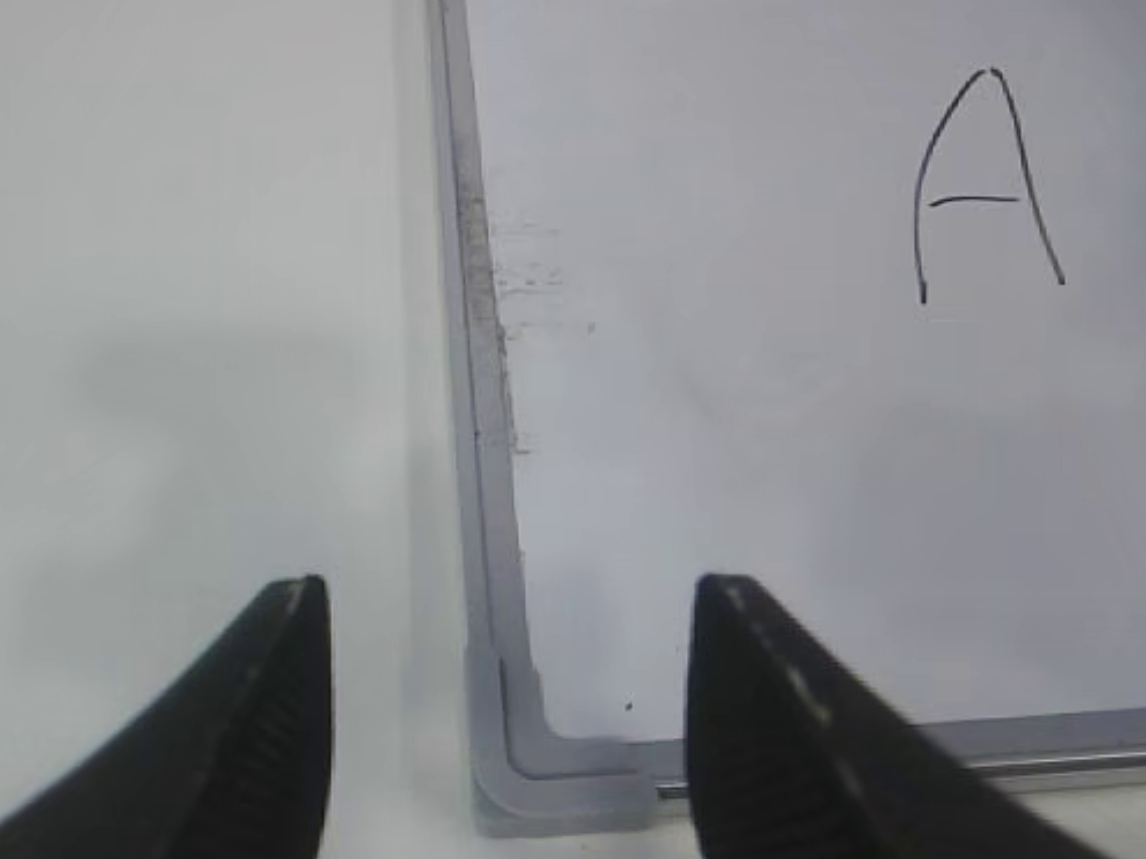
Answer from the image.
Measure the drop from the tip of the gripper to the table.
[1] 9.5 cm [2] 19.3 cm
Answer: 2
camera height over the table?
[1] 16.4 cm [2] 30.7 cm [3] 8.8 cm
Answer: 2
